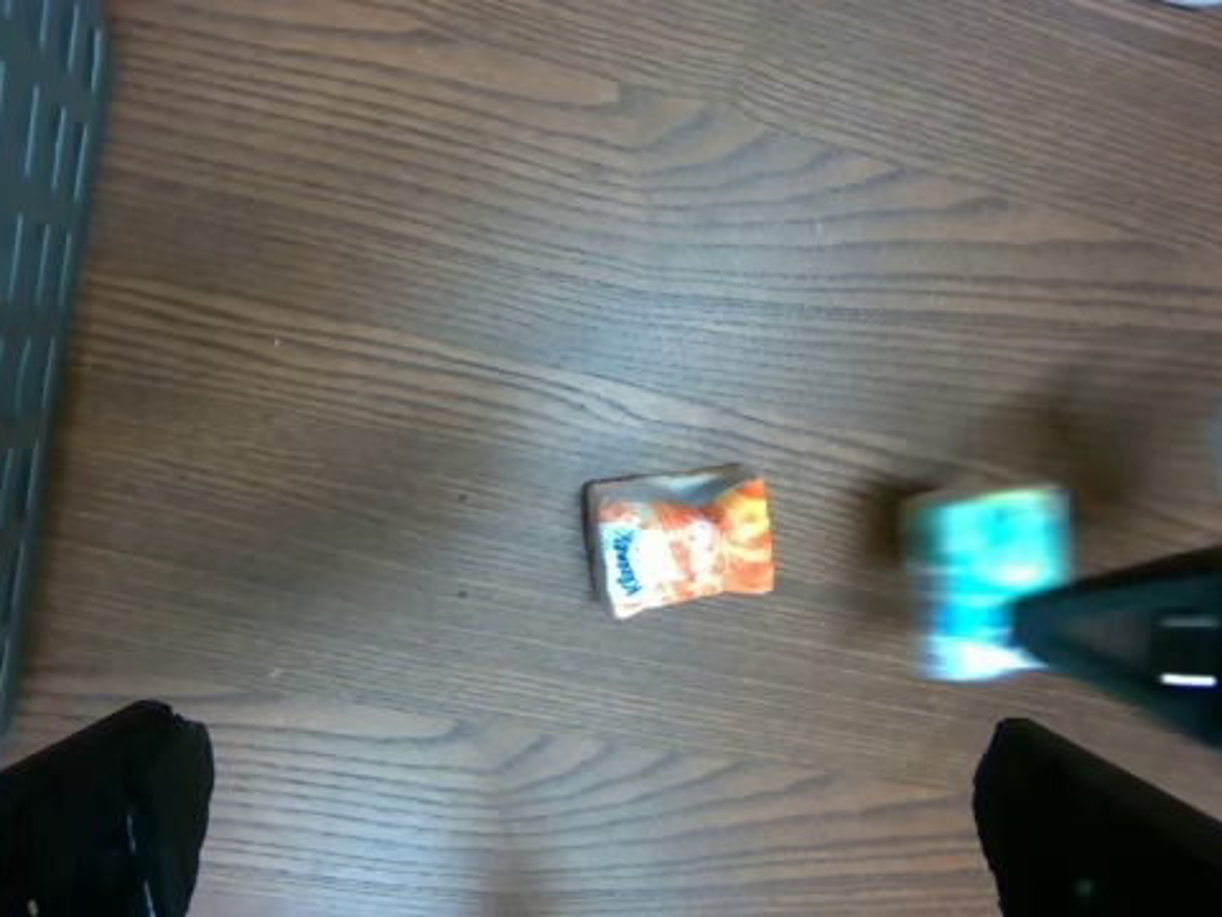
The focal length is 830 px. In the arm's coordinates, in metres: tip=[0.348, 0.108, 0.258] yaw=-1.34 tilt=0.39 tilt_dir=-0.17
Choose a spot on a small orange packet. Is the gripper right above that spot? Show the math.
Small orange packet: at (678, 526)
Where the gripper would land: (486, 477)
Offset right in the image: about 0.077 m
Offset up in the image: about -0.017 m
Image right, in the arm's axes = (cos(yaw), sin(yaw)) = (cos(-1.34), sin(-1.34)) = (0.229, -0.973)
Image up, in the arm's axes = (-sin(yaw), cos(yaw)) = (0.973, 0.229)
Move = offset right * image right + offset up * image up = 0.077 * (0.229, -0.973) + (-0.017) * (0.973, 0.229) = (0.001, -0.079) m
New position = tip + move = (0.348, 0.108) + (0.001, -0.079) = (0.349, 0.029) m
Distance to move = sqrt(0.001^2 + (-0.079)^2) = 0.079 m
Lined up (within 0.02 m)? 0.079 >= 0.02, so no
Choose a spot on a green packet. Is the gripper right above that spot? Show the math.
Green packet: at (983, 536)
Where the gripper would land: (486, 477)
Offset right in the image: about 0.195 m
Offset up in the image: about -0.019 m
Image right, in the arm's axes = (cos(yaw), sin(yaw)) = (cos(-1.34), sin(-1.34)) = (0.229, -0.973)
Image up, in the arm's axes = (-sin(yaw), cos(yaw)) = (0.973, 0.229)
Move = offset right * image right + offset up * image up = 0.195 * (0.229, -0.973) + (-0.019) * (0.973, 0.229) = (0.026, -0.194) m
New position = tip + move = (0.348, 0.108) + (0.026, -0.194) = (0.374, -0.086) m
Distance to move = sqrt(0.026^2 + (-0.194)^2) = 0.196 m
Lined up (within 0.02 m)? 0.196 >= 0.02, so no
